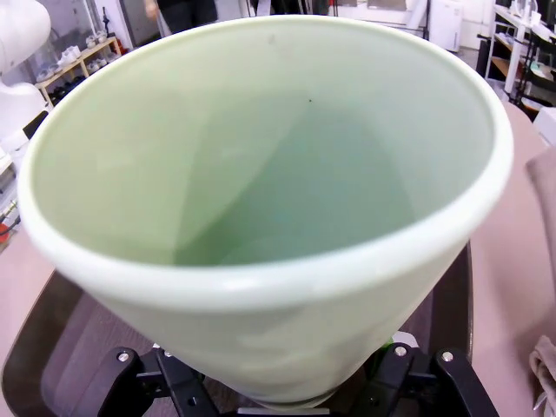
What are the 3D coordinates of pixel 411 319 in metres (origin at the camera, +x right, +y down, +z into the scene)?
(0.078, 0.062, 0.172)

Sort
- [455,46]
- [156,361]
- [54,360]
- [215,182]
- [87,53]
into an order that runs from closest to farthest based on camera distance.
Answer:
[156,361] → [215,182] → [54,360] → [87,53] → [455,46]

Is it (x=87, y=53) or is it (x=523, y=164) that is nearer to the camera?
(x=523, y=164)

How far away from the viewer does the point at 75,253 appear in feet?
0.151

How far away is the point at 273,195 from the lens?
13.4 centimetres

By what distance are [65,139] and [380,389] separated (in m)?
0.114

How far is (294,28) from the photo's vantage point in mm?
97

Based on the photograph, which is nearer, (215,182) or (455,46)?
(215,182)

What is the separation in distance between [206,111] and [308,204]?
0.056 m

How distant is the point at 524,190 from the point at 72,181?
1.060 feet

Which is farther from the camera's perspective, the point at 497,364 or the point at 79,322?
the point at 79,322

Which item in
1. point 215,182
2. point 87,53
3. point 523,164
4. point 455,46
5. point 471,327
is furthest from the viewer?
point 455,46

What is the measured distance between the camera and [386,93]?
3.72 inches

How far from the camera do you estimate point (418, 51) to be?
0.080m

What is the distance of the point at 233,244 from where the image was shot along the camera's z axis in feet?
0.464

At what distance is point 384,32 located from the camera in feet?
0.280

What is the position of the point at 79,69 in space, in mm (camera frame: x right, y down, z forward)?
(-1860, -1348, 2248)

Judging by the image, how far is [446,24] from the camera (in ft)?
8.223

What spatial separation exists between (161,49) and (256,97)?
4.0 cm

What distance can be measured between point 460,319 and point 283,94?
0.151 meters

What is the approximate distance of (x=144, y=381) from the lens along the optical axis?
8.7 centimetres

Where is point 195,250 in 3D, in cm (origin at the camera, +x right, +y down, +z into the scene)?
(-3.7, 1.5, 12.8)

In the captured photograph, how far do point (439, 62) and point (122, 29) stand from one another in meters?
4.772
